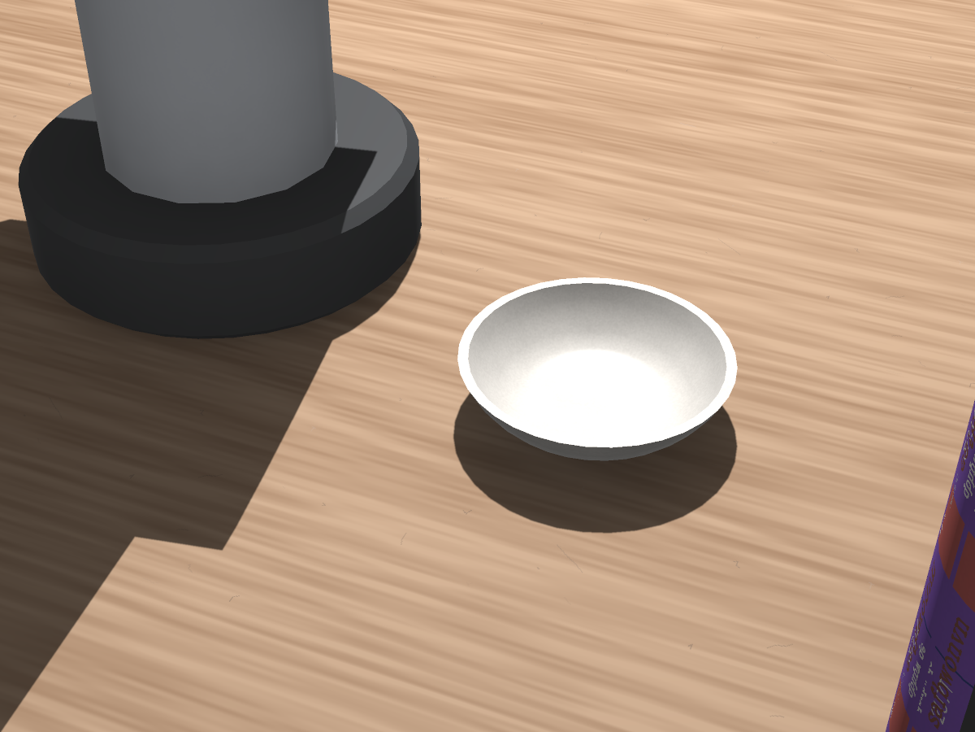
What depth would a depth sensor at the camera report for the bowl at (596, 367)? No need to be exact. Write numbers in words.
Forty-four centimetres.

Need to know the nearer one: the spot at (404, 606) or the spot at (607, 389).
The spot at (404, 606).

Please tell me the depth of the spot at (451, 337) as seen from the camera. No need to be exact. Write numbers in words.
Forty-five centimetres.

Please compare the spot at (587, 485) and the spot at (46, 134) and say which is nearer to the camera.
The spot at (587, 485).

